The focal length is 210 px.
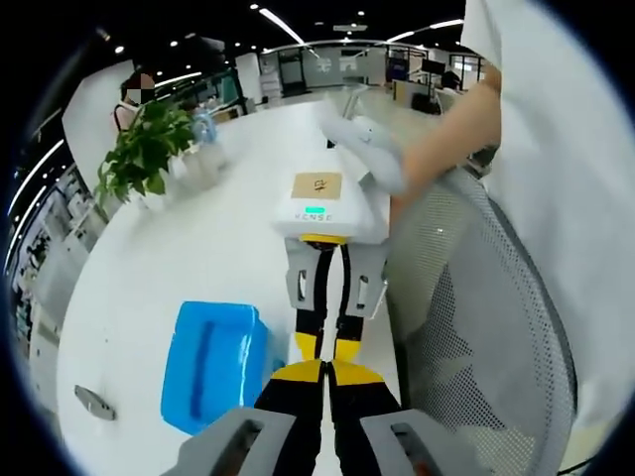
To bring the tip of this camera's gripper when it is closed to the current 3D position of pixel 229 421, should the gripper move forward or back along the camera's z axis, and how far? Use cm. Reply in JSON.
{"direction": "back", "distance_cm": 7.1}

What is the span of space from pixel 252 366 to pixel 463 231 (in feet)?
0.956

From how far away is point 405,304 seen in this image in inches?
10.91

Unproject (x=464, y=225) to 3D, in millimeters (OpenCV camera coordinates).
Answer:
(166, -39, 215)

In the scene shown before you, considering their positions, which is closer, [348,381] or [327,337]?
[348,381]

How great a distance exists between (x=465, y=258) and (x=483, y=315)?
0.075 meters

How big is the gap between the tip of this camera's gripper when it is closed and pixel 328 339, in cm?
13.4

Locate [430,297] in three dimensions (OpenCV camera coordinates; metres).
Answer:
(0.137, 0.055, 0.257)

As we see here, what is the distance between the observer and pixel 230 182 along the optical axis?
51.1 centimetres

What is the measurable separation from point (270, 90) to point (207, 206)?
5.419 m

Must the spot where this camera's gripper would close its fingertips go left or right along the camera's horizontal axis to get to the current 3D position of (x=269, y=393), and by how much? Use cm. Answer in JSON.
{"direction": "left", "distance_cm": 2.6}

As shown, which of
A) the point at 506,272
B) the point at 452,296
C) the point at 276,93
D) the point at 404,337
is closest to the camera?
the point at 506,272

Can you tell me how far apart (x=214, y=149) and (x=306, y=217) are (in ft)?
2.008

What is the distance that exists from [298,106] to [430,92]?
9.747 ft

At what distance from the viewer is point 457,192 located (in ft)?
0.697

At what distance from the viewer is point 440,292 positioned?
24.8 centimetres

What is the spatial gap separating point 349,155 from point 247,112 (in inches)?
70.88

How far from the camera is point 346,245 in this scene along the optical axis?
161mm

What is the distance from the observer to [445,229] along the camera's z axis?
24.3cm

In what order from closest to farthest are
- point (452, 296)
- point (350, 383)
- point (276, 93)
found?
point (350, 383) < point (452, 296) < point (276, 93)

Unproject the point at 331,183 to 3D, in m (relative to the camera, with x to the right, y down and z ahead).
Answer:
(0.002, -0.036, 0.097)

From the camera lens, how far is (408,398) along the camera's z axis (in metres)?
0.207

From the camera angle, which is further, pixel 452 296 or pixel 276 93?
pixel 276 93

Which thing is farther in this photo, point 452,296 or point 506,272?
point 452,296

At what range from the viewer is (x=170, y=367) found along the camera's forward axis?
0.174m

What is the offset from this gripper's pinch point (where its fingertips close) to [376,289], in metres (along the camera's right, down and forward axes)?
(0.034, -0.034, 0.044)

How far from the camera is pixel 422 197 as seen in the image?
0.861 ft
